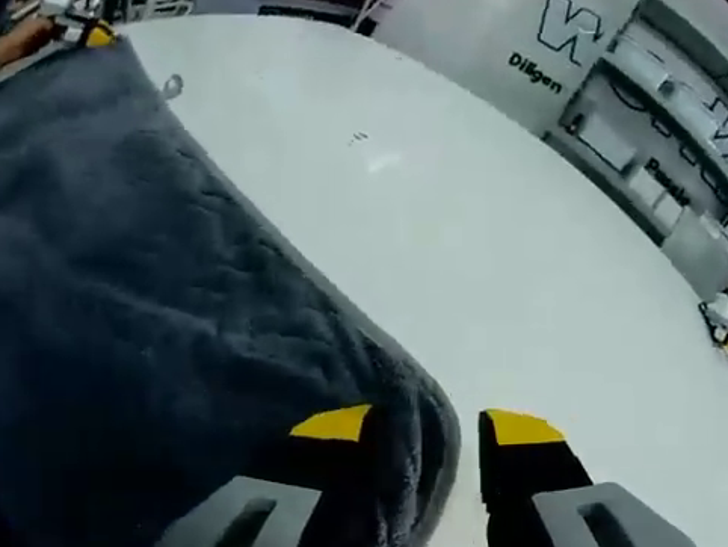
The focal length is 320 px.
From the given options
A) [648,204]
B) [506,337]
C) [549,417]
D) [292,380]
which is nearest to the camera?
[292,380]

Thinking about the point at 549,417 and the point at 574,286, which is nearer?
the point at 549,417

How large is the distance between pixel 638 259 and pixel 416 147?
1.399 feet

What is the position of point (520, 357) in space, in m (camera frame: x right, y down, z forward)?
(0.093, 0.052, 0.172)

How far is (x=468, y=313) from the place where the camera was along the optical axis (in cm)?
18.3

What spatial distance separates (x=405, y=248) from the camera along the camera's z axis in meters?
0.201

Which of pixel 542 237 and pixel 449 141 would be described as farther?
pixel 449 141

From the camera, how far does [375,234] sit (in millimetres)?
200

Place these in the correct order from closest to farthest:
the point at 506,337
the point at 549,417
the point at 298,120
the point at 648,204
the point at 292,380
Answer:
the point at 292,380 → the point at 549,417 → the point at 506,337 → the point at 298,120 → the point at 648,204

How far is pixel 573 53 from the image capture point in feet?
4.859

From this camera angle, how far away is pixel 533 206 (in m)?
0.331

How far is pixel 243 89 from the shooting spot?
0.920 feet

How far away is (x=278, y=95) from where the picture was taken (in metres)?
0.292

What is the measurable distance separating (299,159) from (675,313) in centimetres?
57.5

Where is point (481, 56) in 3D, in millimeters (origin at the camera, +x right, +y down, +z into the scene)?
(812, -1640, 1879)

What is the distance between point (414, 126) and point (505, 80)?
2.202 metres

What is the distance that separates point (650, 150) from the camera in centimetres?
142.7

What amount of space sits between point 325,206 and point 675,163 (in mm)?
2541

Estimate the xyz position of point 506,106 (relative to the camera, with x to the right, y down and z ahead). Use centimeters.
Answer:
(102.8, -126.4, 198.4)

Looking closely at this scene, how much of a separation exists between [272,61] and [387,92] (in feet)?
0.585

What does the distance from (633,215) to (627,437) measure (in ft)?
7.407

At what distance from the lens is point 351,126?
0.967 feet

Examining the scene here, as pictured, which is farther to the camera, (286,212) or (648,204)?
(648,204)
